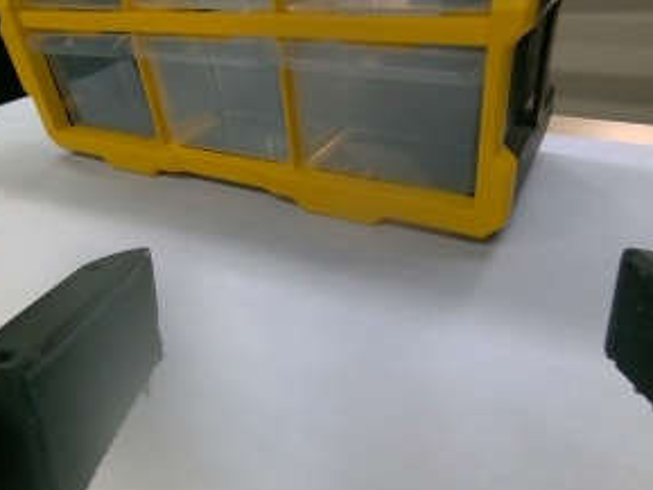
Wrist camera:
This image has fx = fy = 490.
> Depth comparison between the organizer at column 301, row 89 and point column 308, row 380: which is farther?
the organizer at column 301, row 89
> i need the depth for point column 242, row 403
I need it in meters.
about 0.204m
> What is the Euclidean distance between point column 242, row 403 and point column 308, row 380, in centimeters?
about 2.8cm
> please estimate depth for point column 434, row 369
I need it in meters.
about 0.210m
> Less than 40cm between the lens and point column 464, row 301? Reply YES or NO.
YES
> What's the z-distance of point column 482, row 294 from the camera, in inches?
about 9.7in
